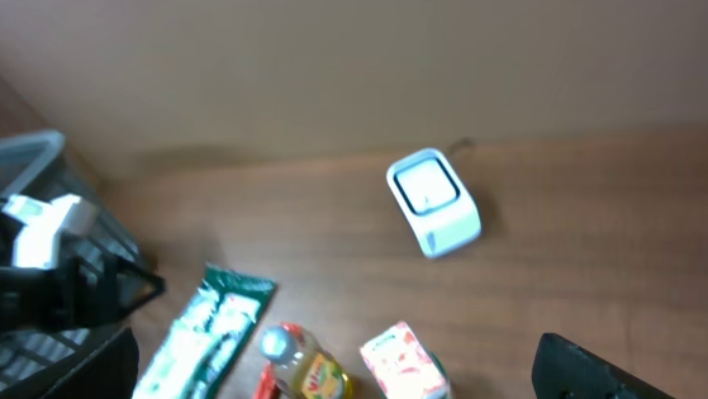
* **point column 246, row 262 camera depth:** 689mm
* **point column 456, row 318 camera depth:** 515mm
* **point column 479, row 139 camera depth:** 699mm
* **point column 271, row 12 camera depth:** 598mm
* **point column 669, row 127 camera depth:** 608mm
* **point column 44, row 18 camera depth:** 691mm
